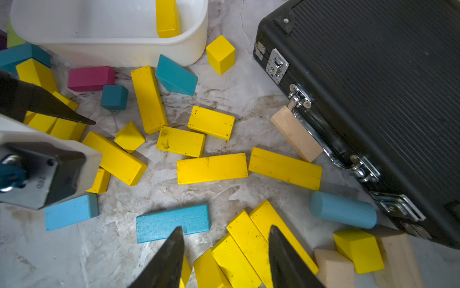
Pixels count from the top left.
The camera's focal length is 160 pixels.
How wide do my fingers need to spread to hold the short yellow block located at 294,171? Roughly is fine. 0.03 metres
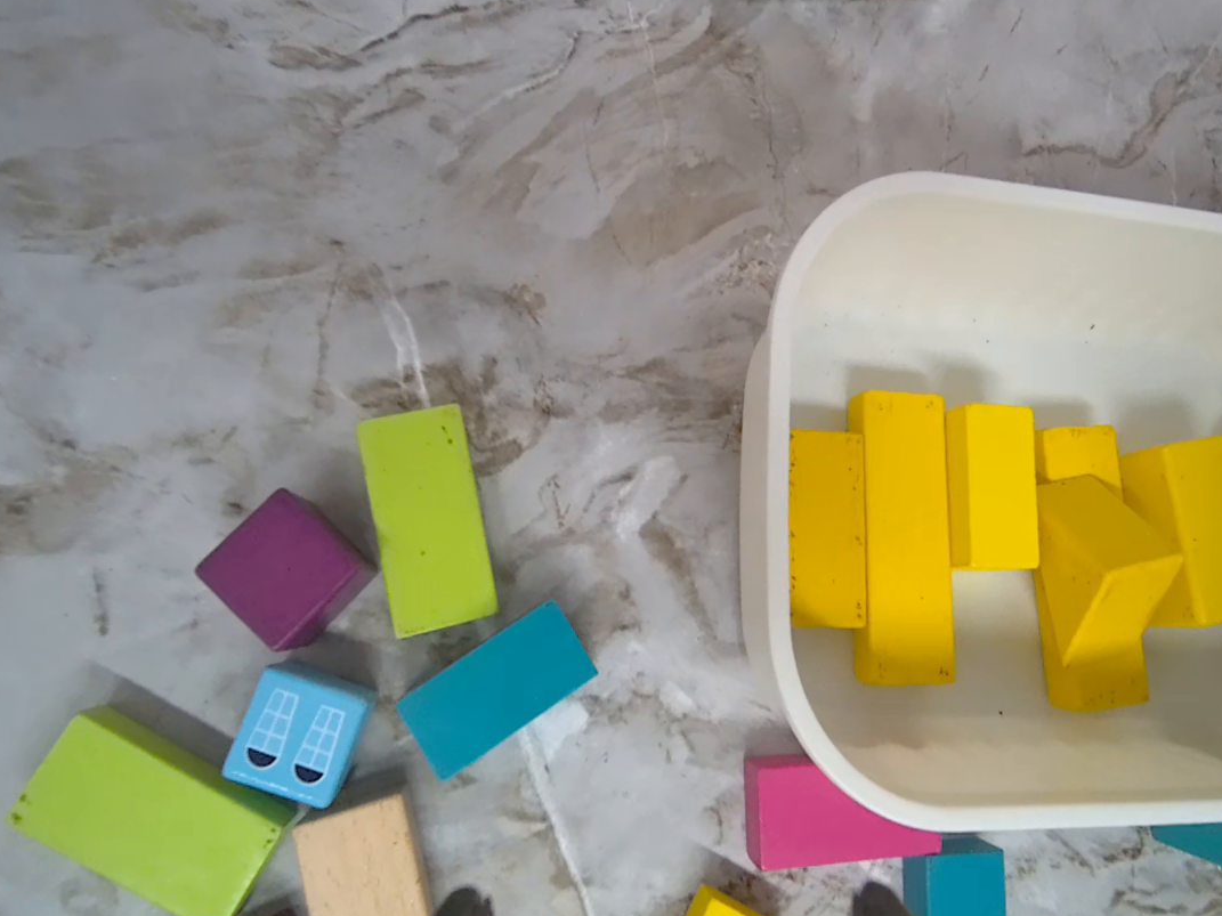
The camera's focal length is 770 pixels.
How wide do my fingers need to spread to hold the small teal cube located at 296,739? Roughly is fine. 0.03 metres
